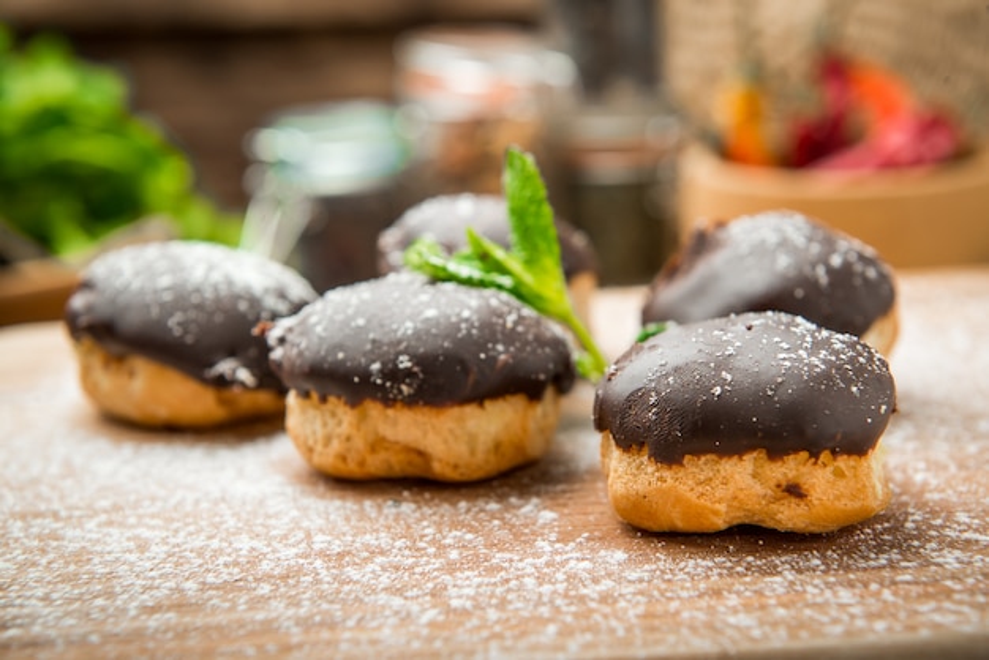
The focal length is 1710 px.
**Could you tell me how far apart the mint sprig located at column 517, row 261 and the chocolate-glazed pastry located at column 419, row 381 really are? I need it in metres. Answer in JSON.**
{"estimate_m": 0.048}

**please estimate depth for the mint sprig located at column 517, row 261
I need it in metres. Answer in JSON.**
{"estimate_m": 0.429}

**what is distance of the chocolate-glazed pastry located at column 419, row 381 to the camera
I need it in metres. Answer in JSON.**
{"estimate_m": 0.398}

